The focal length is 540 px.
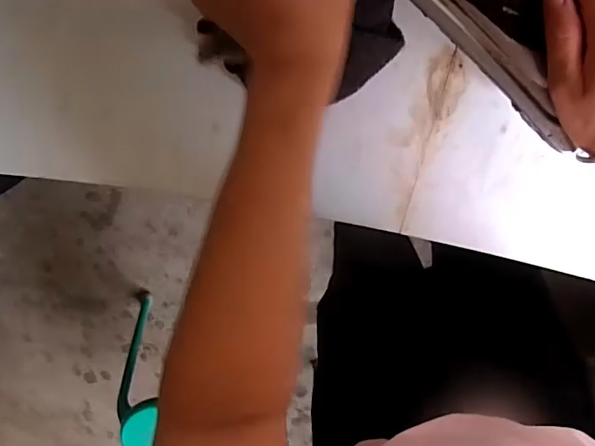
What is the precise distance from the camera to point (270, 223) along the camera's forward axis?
0.868 ft

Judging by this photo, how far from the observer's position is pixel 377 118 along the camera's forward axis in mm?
424

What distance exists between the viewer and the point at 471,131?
1.386 feet

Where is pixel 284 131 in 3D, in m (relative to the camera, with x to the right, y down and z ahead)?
(-0.007, -0.044, 0.257)

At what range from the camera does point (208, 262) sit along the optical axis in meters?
0.267

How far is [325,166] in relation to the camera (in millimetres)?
444

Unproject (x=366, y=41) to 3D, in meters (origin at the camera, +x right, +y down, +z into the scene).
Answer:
(0.046, -0.135, 0.378)

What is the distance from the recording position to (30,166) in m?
0.456

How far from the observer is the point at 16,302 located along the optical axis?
58.25 inches

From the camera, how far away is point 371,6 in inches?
14.45

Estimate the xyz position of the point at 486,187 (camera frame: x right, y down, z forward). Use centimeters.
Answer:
(15.8, -3.4, 43.8)

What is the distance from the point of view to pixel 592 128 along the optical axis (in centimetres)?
27.0
